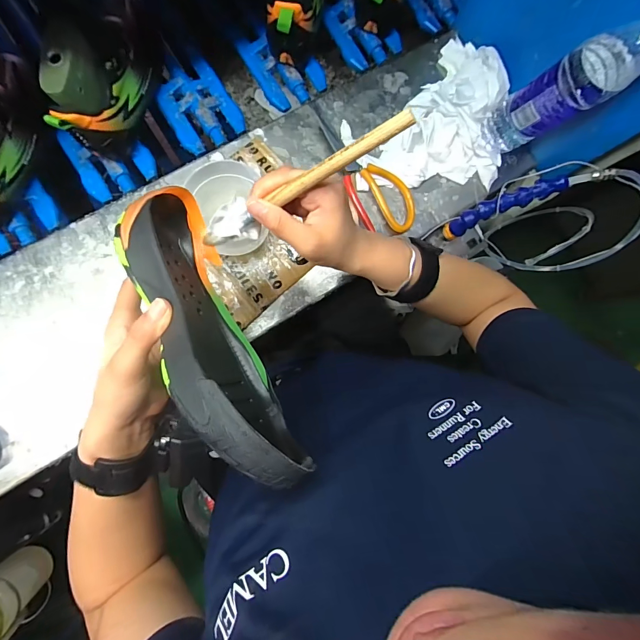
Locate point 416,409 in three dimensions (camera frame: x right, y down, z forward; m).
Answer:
(0.069, 0.064, 0.257)

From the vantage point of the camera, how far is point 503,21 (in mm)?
469

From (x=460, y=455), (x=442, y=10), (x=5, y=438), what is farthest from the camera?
(x=442, y=10)

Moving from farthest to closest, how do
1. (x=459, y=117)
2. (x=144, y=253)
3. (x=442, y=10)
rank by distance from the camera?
(x=442, y=10)
(x=459, y=117)
(x=144, y=253)

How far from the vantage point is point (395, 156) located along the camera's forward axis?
50.1cm

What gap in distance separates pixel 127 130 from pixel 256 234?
0.307m

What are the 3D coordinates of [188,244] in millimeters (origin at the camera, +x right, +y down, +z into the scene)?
(-116, -66, 314)

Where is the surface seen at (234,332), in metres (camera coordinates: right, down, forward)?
(-0.072, 0.010, 0.300)

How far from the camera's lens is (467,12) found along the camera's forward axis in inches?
19.87

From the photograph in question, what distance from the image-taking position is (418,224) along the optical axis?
1.674ft

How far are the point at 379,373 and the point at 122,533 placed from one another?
261 millimetres

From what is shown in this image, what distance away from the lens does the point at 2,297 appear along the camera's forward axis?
42.6 centimetres

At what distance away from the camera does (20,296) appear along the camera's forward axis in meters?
0.430

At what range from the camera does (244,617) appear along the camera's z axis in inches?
7.68

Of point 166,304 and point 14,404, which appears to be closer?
point 166,304

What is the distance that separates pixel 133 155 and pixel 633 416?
1.945 ft

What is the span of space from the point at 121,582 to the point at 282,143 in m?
0.512

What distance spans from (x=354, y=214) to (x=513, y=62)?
0.977 ft

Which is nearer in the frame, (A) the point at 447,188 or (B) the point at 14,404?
(B) the point at 14,404

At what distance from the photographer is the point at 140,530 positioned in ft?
1.045

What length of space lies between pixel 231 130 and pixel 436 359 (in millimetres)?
835

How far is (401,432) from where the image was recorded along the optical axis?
0.246m

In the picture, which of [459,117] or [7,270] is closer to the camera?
[7,270]
